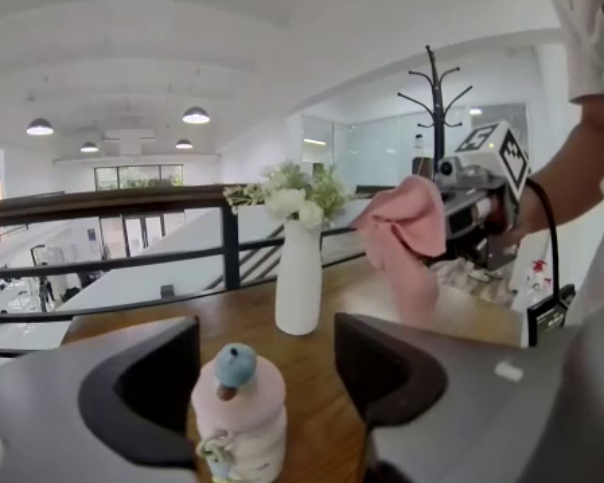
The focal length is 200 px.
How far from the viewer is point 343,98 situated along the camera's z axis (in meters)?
3.328

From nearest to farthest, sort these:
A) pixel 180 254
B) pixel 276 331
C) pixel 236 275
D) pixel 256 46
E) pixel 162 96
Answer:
pixel 276 331 < pixel 180 254 < pixel 236 275 < pixel 256 46 < pixel 162 96

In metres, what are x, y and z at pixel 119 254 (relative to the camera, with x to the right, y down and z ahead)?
(-6.965, 0.701, 5.912)

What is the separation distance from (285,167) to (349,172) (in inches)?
178.55

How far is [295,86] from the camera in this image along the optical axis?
2485 millimetres

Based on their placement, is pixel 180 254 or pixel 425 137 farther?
pixel 425 137

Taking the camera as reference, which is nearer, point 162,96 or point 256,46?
point 256,46

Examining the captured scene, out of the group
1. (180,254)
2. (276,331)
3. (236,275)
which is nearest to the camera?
(276,331)

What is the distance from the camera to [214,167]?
6464mm

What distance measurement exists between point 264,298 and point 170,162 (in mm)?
7172

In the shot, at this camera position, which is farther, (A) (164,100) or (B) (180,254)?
(A) (164,100)

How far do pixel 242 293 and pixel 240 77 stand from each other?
16.096ft

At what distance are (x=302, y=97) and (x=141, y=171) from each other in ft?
19.911

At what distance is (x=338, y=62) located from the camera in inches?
72.27

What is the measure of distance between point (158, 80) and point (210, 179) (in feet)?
12.644

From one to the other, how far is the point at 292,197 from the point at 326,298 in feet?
1.199

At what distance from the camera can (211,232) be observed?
82.89 inches

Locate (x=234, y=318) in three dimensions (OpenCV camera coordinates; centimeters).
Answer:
(-15.5, 18.7, 45.4)

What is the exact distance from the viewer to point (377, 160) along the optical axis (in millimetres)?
3877

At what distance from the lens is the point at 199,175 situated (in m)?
6.278

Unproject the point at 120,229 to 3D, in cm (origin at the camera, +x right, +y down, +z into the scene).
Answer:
(-676.9, -31.4, 576.3)

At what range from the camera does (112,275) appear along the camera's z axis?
1558mm

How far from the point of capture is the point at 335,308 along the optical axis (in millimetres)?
533
